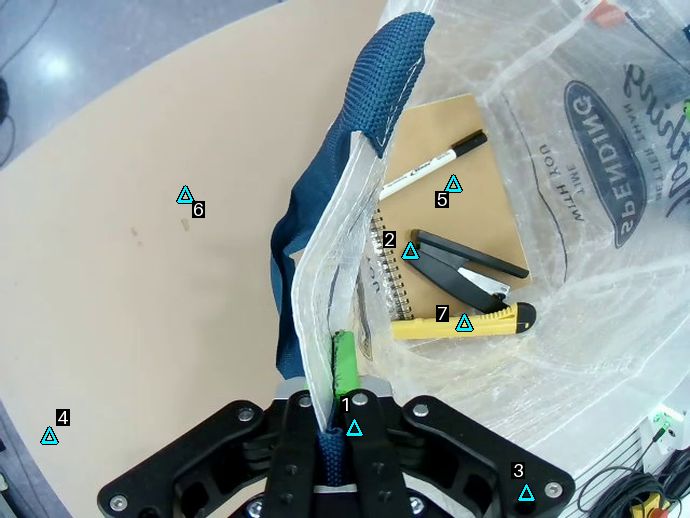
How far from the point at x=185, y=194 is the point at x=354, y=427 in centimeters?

33.7 cm

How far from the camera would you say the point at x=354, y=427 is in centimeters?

9.8 cm

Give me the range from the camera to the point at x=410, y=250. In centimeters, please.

35.4 cm

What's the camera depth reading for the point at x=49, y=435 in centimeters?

36.7 cm

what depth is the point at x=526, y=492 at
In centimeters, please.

7.2 cm

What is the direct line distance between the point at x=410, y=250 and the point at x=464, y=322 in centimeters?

8.3 cm

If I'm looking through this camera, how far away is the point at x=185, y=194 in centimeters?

37.0 cm

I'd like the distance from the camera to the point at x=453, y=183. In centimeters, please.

37.3 cm

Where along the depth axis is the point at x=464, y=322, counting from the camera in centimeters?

34.7 cm

